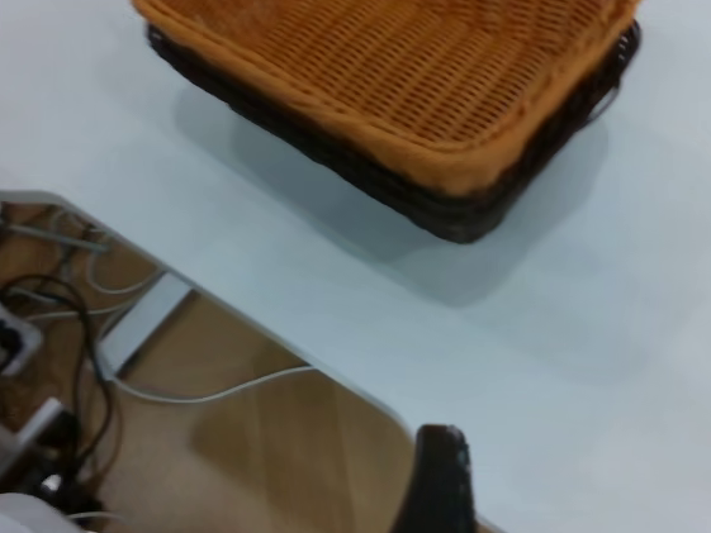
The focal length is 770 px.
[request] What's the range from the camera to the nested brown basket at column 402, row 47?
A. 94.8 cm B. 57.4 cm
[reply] B. 57.4 cm
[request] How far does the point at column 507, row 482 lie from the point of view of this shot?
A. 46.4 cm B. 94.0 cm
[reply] A. 46.4 cm
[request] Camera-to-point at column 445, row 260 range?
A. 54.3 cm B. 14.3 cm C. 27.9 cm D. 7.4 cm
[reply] A. 54.3 cm
